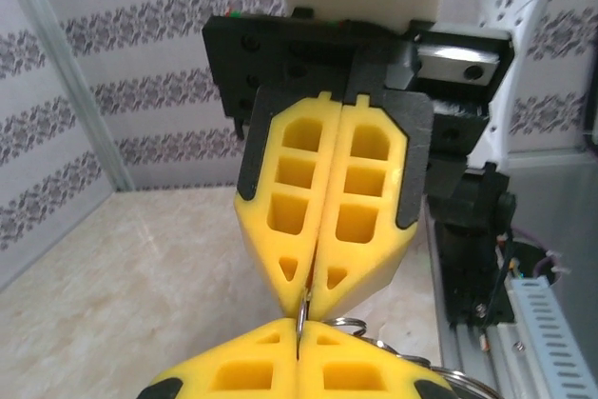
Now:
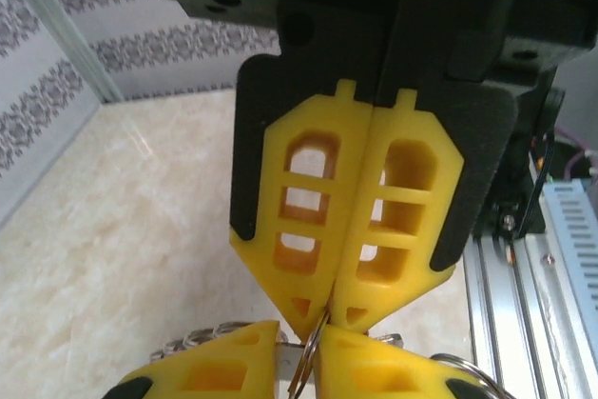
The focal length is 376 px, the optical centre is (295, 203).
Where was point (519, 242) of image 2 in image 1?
[491, 329]
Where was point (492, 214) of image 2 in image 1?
[466, 303]
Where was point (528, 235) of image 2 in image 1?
[499, 324]
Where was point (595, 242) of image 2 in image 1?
[562, 332]
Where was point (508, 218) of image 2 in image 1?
[480, 307]
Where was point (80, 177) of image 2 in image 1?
[82, 254]
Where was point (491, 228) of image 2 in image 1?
[465, 315]
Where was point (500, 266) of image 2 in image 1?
[475, 352]
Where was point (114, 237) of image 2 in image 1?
[106, 310]
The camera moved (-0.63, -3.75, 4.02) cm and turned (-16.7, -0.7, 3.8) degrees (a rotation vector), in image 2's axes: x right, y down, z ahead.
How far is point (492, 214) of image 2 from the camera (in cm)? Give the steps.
Match in image 1: (466, 303)
Lens distortion: small
With the camera's turn undone = (466, 303) rotated by (16.7, 0.7, -3.8) degrees = (469, 180)
Disparity in y = 180 − 214 = -34 px
Pixels from centre = 180 − 203 = -23 px
Depth = (focal length × move down − pixels from centre × move ahead) ÷ disparity = (376 × (-3.75) − (-23) × 4.02) ÷ (-34) = (-1410 − (-92.46)) ÷ (-34) = -1317.54 ÷ (-34) = 38.8 cm
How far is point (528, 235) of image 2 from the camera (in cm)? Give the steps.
Match in image 1: (499, 324)
Lens distortion: small
With the camera's turn undone = (499, 324) rotated by (16.7, 0.7, -3.8) degrees = (500, 198)
Disparity in y = 198 − 235 = -37 px
Pixels from centre = 198 − 203 = -5 px
Depth = (focal length × move down − pixels from centre × move ahead) ÷ disparity = (376 × (-3.75) − (-5) × 4.02) ÷ (-37) = (-1410 − (-20.1)) ÷ (-37) = -1389.9 ÷ (-37) = 37.6 cm
